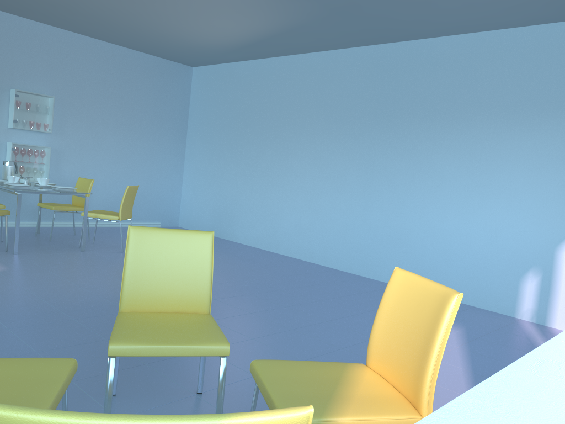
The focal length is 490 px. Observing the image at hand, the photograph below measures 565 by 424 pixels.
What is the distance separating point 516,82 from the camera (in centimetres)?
430

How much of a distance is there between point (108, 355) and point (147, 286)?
0.43 metres

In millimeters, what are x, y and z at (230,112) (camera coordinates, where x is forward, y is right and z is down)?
(6885, -726, -1394)

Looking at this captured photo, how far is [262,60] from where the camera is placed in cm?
655

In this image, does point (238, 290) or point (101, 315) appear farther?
point (238, 290)

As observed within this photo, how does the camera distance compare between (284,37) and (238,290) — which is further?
(284,37)

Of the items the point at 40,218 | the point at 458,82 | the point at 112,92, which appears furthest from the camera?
the point at 112,92

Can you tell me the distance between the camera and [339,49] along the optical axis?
5.70 m

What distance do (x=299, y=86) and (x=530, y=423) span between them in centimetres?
577

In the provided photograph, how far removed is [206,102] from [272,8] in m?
2.97

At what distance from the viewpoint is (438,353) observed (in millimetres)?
1279

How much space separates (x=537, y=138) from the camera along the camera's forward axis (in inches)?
162

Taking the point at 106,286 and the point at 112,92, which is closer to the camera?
the point at 106,286

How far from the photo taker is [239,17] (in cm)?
492

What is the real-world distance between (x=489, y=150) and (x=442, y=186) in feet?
1.70

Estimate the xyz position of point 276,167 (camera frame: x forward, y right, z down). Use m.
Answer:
(6.19, -0.08, -0.57)

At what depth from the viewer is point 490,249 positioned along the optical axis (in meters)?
4.23

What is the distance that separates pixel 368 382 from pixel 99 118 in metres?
6.09

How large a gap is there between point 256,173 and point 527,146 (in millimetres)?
3332

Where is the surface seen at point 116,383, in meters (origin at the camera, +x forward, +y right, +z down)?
(1.98, -0.67, 0.69)

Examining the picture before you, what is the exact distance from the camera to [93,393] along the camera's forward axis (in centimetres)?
198

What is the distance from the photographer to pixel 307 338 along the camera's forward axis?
2961mm

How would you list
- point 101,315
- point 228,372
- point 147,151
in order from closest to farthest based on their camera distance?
1. point 228,372
2. point 101,315
3. point 147,151
